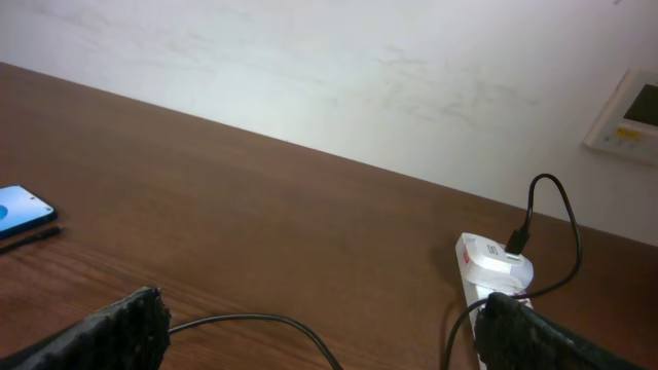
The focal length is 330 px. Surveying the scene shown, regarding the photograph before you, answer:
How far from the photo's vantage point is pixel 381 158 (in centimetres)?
62.8

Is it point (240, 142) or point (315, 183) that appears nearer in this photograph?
point (315, 183)

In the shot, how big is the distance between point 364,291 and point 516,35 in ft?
1.474

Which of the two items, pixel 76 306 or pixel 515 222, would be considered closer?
pixel 76 306

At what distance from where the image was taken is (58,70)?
667 millimetres

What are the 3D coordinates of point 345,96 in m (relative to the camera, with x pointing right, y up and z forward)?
(0.035, 0.156, 0.590)

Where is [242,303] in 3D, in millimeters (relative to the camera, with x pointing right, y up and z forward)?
(-76, -108, 301)

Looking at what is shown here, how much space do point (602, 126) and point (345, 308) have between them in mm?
515

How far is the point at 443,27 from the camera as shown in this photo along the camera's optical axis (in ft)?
1.696

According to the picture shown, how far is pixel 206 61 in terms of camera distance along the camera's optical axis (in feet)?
1.989

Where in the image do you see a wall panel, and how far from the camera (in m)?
[627, 117], 0.515 m

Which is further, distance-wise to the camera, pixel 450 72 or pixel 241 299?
pixel 450 72

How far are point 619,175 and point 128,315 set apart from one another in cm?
73.6

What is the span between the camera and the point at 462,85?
1.801ft

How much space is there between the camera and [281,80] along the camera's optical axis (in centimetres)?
59.8

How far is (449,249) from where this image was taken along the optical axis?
451 millimetres

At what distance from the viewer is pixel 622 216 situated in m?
0.595

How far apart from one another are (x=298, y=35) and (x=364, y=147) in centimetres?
22.6
